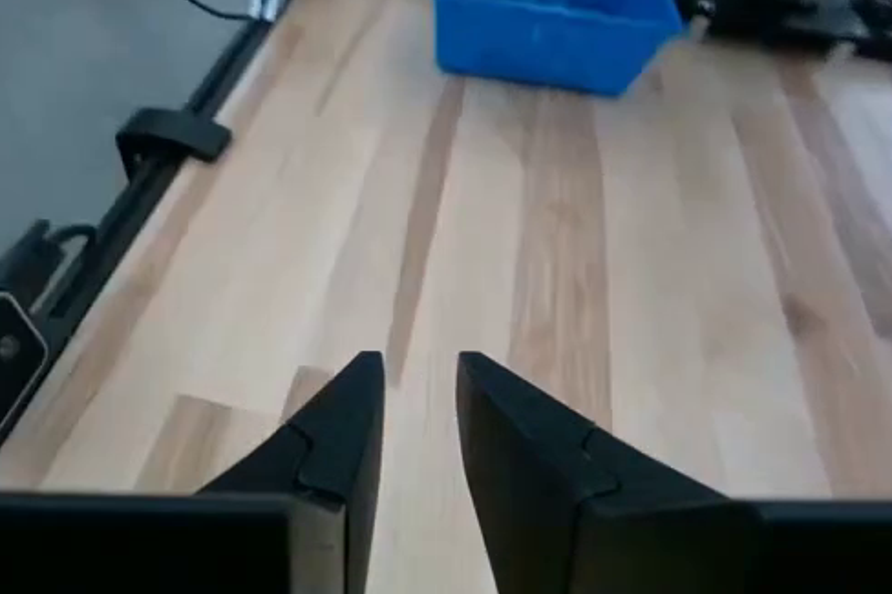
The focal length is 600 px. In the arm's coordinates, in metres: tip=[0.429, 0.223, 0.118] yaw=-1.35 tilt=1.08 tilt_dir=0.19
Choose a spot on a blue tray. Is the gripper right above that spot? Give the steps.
Blue tray: at (556, 15)
Where the gripper would land: (373, 572)
Offset right in the picture ≈ 0.107 m
Offset up in the picture ≈ 0.293 m
Picture right, in the arm's axes = (cos(yaw), sin(yaw)) = (cos(-1.35), sin(-1.35)) = (0.219, -0.976)
Picture up, in the arm's axes = (-sin(yaw), cos(yaw)) = (0.976, 0.219)
Move = offset right × picture right + offset up × picture up = 0.107 × (0.219, -0.976) + 0.293 × (0.976, 0.219) = (0.309, -0.040) m
Goal = tip + move = (0.429, 0.223) + (0.309, -0.040) = (0.738, 0.183) m
Distance to move = √(0.309² + (-0.040)²) = 0.312 m
Lined up (within 0.02 m)? 0.312 ≥ 0.02, so no
